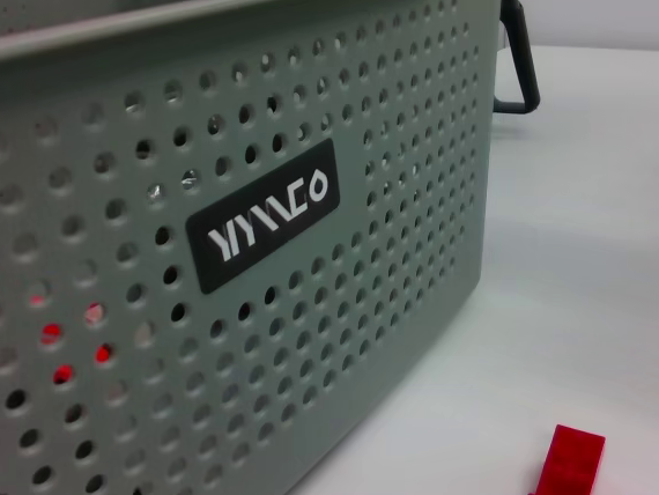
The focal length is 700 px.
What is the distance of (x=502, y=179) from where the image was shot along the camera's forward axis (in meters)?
0.479

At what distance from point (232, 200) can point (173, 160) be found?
21 mm

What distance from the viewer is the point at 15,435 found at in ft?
0.468

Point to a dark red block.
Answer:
[563, 484]

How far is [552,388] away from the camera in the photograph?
27.7 cm

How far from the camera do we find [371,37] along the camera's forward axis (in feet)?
0.674

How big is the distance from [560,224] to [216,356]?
0.926ft

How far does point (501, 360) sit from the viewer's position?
29.5 centimetres

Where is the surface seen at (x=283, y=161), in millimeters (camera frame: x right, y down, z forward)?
(-12, -23, 185)

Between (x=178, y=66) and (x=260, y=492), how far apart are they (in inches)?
5.03

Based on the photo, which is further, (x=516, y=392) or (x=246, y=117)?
(x=516, y=392)

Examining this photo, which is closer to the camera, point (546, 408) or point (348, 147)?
point (348, 147)

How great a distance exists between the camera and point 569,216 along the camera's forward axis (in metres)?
0.420

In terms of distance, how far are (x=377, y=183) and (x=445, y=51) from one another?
0.057 meters

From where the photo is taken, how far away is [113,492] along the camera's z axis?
166 mm

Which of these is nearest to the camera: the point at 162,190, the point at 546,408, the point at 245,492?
the point at 162,190

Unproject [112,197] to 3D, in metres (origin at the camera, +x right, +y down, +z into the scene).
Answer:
(-0.045, -0.010, 0.146)

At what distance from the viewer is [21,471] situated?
0.146 metres
